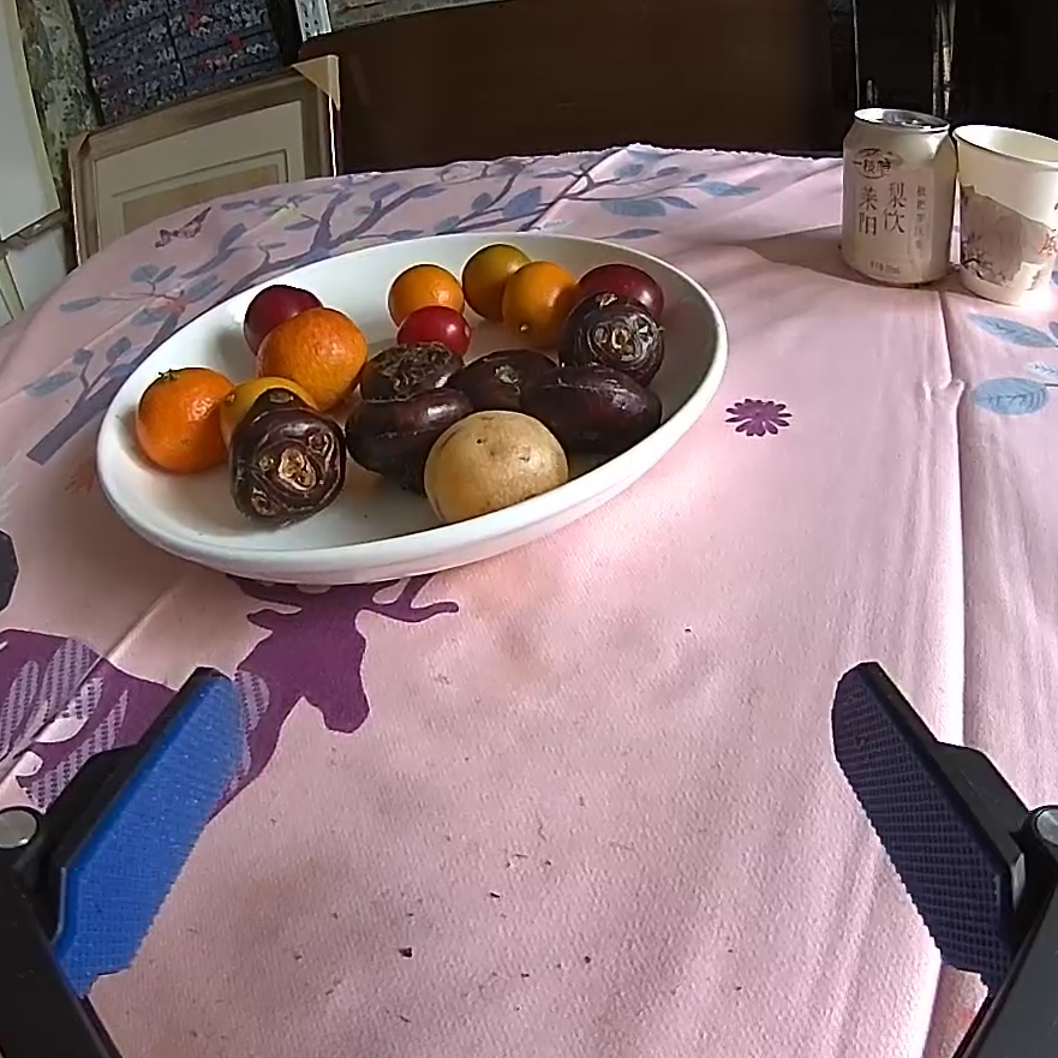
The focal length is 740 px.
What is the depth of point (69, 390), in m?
0.38
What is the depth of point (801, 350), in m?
0.32
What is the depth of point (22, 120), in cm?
113.2
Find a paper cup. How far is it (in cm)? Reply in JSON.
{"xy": [1018, 180], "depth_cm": 28.5}
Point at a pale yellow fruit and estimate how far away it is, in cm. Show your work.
Pixel: (491, 462)
Edges: (425, 486), (553, 435)
Size in the image = √((553 - 425)² + (486 - 435)²) = 138 px
Real size ≈ 4.1 cm
Depth = focal length × real size / size in the image = 740 × 4.1 / 138 = 22.0 cm
